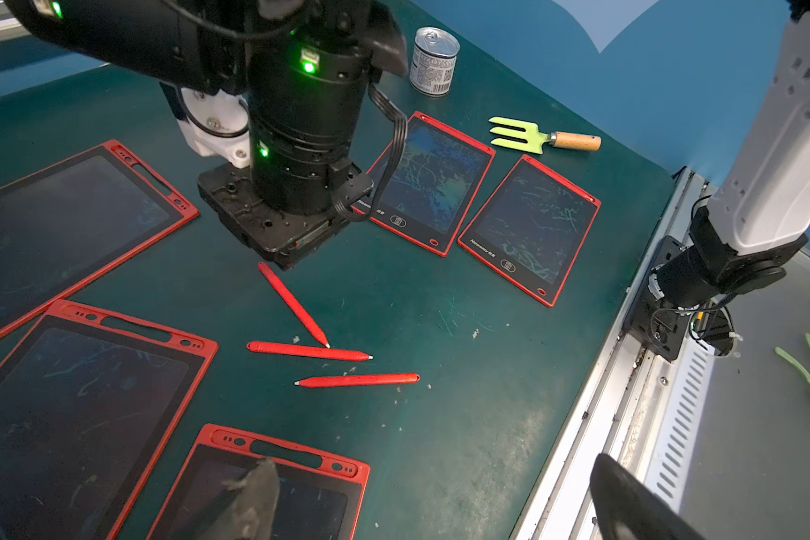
* **axial distance tip to the red stylus @ (275, 281):** 230 millimetres.
* **the red stylus @ (275, 281) lateral offset:** 163 millimetres to the left.
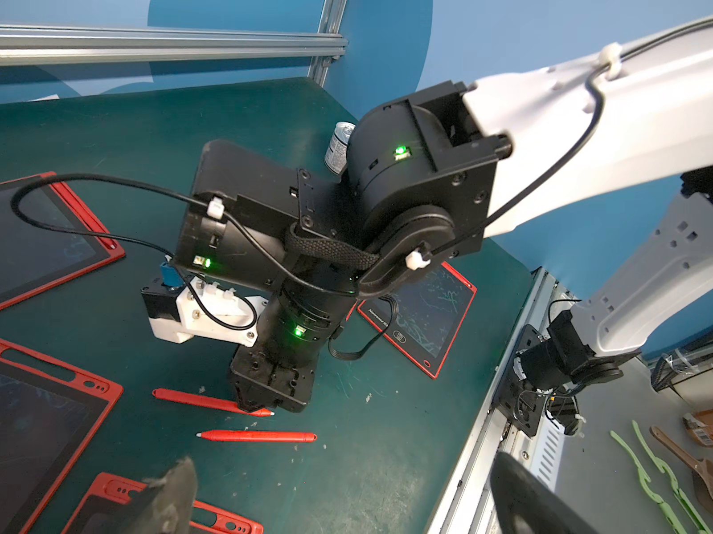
* **axial distance tip to the red stylus @ (163, 394):** 150 millimetres.
* **the red stylus @ (163, 394) lateral offset:** 171 millimetres to the left.
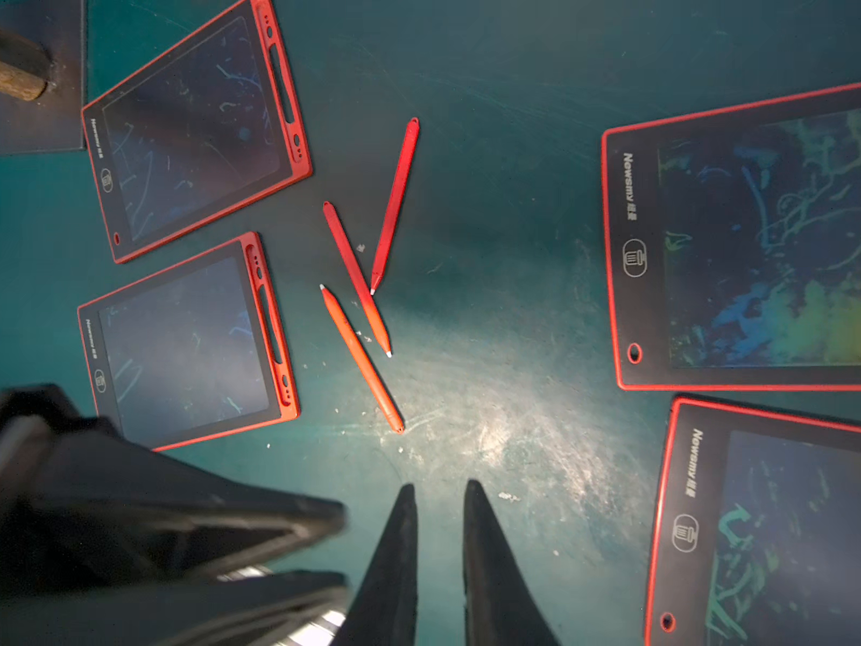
* **axial distance tip to the writing tablet @ (186, 351):** 199 millimetres.
* **the writing tablet @ (186, 351) lateral offset:** 217 millimetres to the left.
